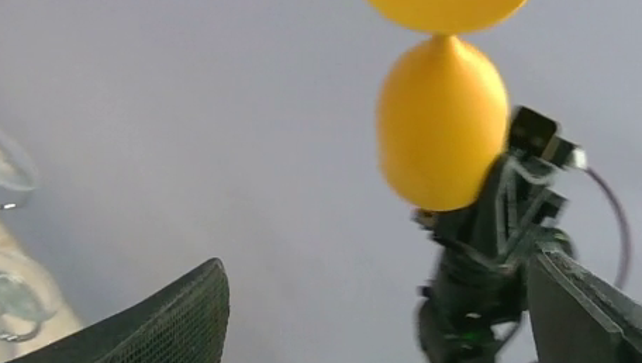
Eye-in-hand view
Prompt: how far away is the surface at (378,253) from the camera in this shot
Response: 89.3cm.

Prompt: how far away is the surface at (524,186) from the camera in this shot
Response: 41.8cm.

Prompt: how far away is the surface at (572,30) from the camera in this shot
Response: 78.4cm.

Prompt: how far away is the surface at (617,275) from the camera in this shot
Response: 82.6cm.

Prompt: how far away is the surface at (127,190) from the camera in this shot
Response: 95.2cm.

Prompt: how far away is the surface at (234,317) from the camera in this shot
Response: 95.3cm.

